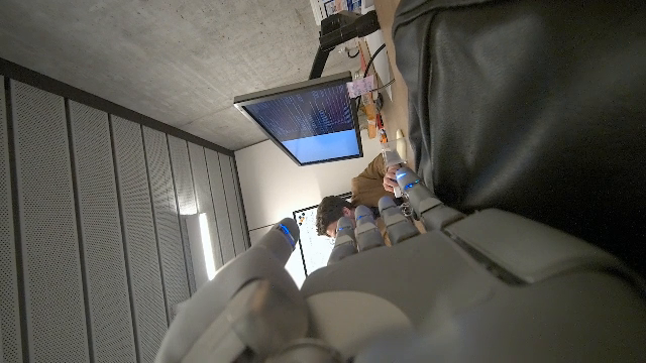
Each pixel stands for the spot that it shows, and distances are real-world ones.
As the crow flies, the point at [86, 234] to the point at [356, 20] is 153.4 centimeters.
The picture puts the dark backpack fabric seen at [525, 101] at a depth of 8.3 centimeters.
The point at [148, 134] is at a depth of 164.8 centimeters.
